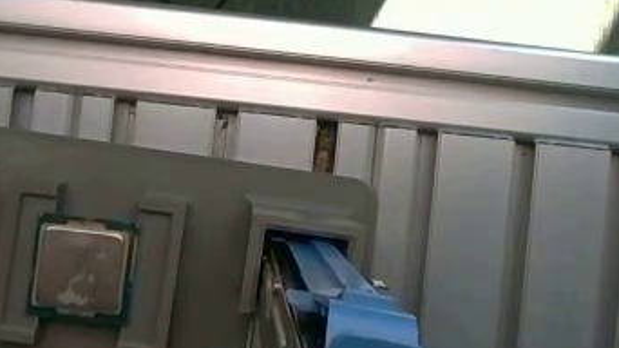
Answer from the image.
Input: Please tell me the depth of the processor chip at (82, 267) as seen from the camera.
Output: 25.7 centimetres
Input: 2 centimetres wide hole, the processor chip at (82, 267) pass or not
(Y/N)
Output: N
